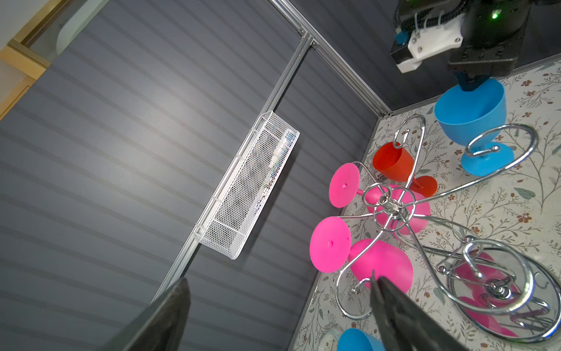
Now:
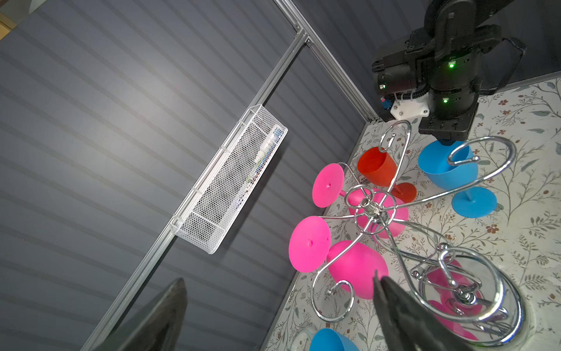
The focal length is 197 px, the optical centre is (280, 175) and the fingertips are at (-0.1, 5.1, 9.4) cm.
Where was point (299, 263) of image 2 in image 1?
[320, 264]
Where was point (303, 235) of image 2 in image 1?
[322, 236]
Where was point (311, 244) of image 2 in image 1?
[332, 245]
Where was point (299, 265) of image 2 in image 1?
[321, 266]
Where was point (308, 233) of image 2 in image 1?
[327, 234]
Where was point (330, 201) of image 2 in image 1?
[347, 201]
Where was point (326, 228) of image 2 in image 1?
[345, 228]
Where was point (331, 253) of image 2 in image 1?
[352, 252]
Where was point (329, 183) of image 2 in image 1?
[345, 183]
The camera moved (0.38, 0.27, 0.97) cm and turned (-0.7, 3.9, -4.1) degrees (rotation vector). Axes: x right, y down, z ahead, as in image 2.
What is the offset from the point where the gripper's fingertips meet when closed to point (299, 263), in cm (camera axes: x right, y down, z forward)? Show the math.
Same point in image 1: (320, 264)
Lens distortion: small
With the camera's turn undone = (320, 264) rotated by (0.7, -3.9, 4.1) degrees = (300, 262)
Disparity in x = 300 − 299 = 1 px, too small to triangulate
Estimated depth ≈ 27.6 cm
Right of the camera ≈ 2.6 cm
Down from the camera ≈ 11.5 cm
Offset = (right, down, depth) − fingertips = (2.6, 11.5, 27.6) − (-0.1, 5.1, 9.4) = (2.7, 6.4, 18.2) cm
If I closed now, would that point be between the fingertips? no
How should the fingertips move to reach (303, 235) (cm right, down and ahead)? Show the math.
Same point in image 1: (322, 236)
Lens distortion: small
With the camera's turn undone = (322, 236) rotated by (0.7, -3.9, 4.1) degrees = (304, 235)
Disparity in x = 304 − 303 = 1 px, too small to triangulate
Estimated depth ≈ 29.6 cm
Right of the camera ≈ 3.4 cm
Down from the camera ≈ 8.4 cm
Offset = (right, down, depth) − fingertips = (3.4, 8.4, 29.6) − (-0.1, 5.1, 9.4) = (3.5, 3.3, 20.2) cm
If I closed now, would that point be between the fingertips? no
